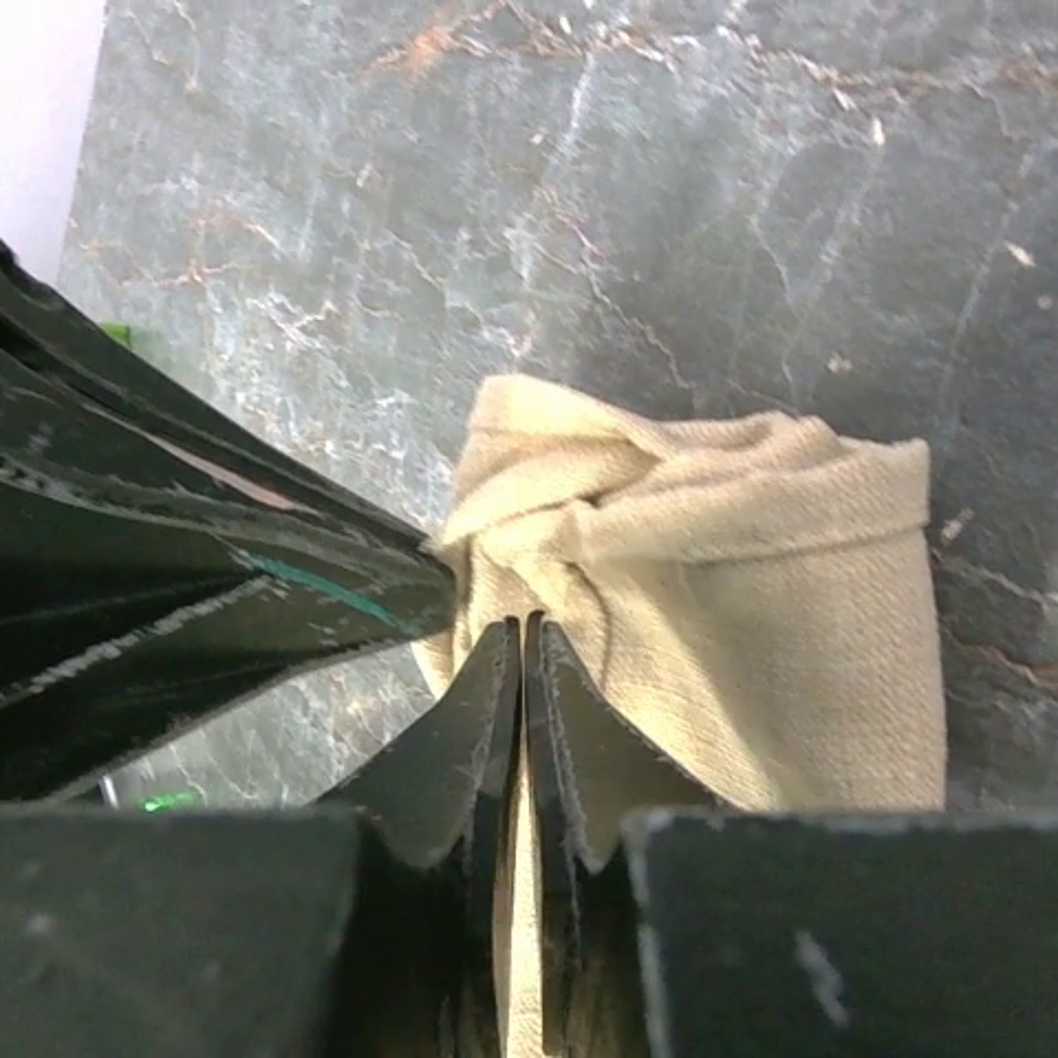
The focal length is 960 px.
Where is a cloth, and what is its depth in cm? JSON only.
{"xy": [715, 545], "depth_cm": 13.4}
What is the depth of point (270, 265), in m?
0.29
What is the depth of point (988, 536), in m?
0.13
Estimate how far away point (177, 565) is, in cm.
12.8
